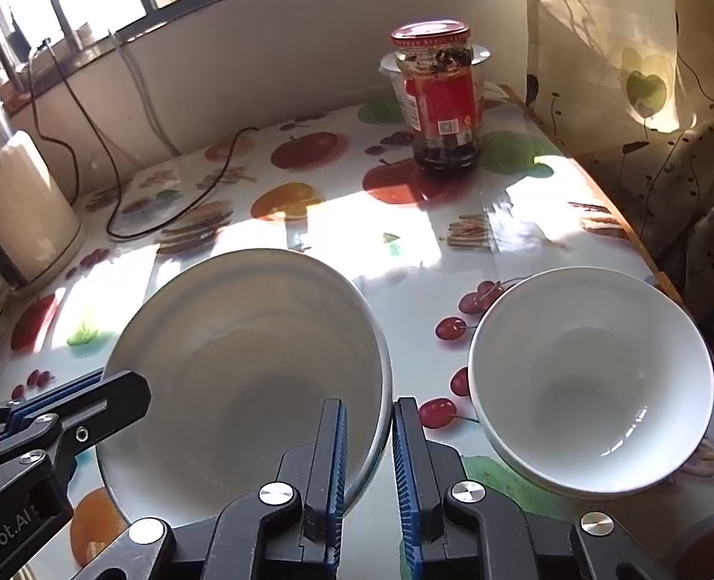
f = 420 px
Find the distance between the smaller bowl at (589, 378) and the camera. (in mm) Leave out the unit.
185

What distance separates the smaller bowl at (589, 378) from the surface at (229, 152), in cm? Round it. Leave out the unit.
51

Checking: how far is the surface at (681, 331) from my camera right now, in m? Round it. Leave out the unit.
0.15

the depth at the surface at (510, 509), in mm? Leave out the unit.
71

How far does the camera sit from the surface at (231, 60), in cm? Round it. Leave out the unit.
50

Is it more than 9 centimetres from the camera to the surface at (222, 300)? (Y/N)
Y.

